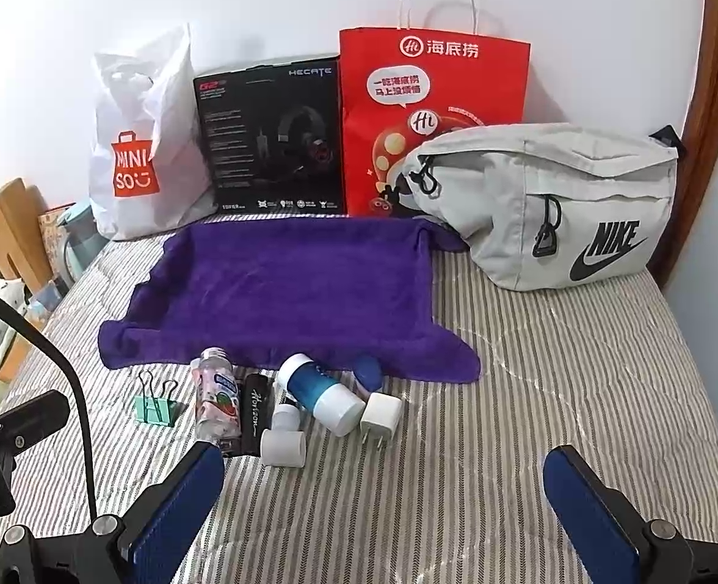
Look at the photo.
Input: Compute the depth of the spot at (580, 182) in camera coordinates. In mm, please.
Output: 357mm
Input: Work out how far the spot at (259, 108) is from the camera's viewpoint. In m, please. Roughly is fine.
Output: 0.46m
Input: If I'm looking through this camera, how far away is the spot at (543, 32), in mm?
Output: 405mm
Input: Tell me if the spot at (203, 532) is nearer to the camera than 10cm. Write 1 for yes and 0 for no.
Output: 0
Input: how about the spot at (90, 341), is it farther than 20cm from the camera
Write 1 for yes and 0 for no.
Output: 1
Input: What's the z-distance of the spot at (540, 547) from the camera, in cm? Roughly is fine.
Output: 21cm
